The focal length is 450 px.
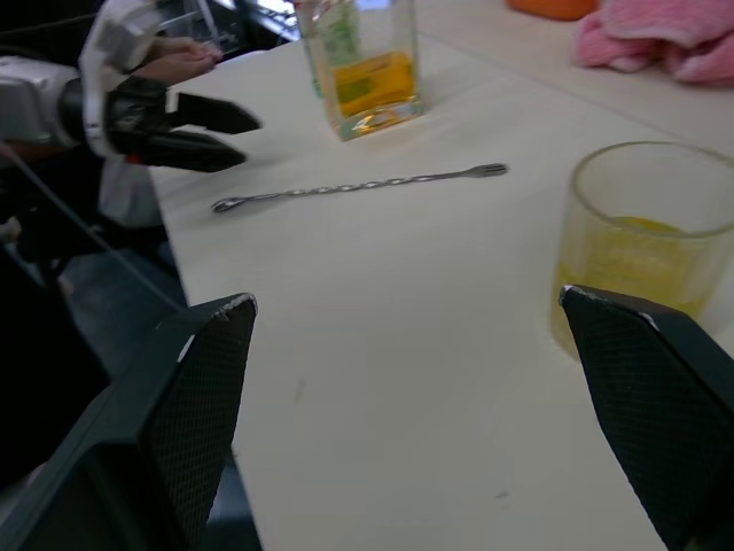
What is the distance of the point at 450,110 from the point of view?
44.0 centimetres

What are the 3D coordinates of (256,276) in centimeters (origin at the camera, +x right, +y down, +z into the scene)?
(-7.7, 0.4, 31.4)

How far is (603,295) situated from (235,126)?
38.7 cm

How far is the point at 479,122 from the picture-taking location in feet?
1.361

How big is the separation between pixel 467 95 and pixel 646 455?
437 mm

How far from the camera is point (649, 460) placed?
74 millimetres

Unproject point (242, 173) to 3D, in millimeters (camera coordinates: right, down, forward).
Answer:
(-114, -88, 415)

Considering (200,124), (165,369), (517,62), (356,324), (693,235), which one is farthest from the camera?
(517,62)

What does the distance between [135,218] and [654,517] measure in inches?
43.08

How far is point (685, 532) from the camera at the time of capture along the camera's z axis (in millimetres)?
67

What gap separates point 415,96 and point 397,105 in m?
0.020

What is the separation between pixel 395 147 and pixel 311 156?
7.8 cm

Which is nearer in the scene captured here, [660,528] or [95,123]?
[660,528]

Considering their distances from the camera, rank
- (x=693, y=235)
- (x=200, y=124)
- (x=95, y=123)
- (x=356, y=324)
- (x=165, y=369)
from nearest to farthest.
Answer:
(x=165, y=369)
(x=693, y=235)
(x=356, y=324)
(x=95, y=123)
(x=200, y=124)

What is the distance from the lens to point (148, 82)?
34.7cm

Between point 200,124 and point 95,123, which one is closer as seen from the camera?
point 95,123

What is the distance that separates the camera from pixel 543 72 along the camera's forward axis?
0.464m

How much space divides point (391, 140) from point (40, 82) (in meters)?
0.279

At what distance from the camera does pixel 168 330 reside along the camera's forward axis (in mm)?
71

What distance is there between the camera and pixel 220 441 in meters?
0.078

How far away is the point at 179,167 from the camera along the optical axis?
0.363 metres

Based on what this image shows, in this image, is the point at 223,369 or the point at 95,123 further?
the point at 95,123

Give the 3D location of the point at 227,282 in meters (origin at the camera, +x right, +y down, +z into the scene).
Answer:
(-0.097, 0.009, 0.314)
